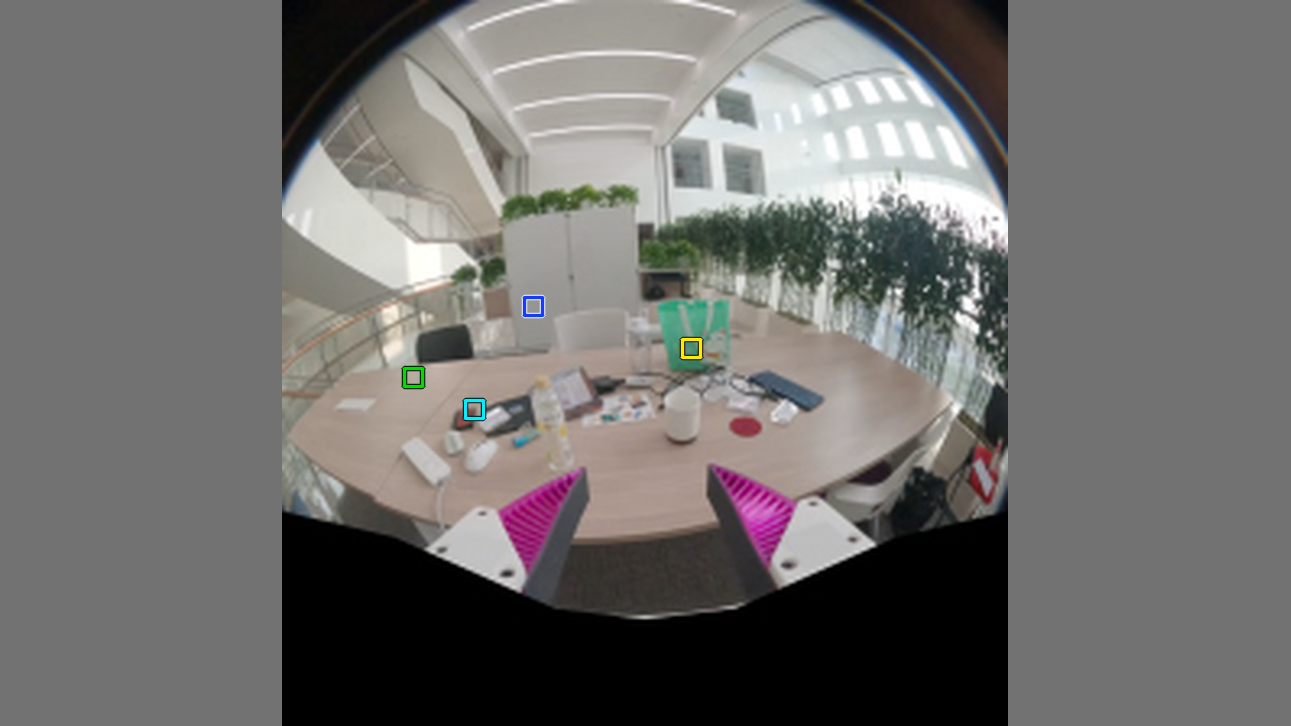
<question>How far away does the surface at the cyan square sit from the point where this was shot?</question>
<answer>822 mm</answer>
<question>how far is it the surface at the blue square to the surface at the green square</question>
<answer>2185 mm</answer>
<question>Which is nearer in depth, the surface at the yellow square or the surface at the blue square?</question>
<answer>the surface at the yellow square</answer>
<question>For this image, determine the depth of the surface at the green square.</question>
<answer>1139 mm</answer>
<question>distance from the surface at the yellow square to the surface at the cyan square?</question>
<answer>807 mm</answer>
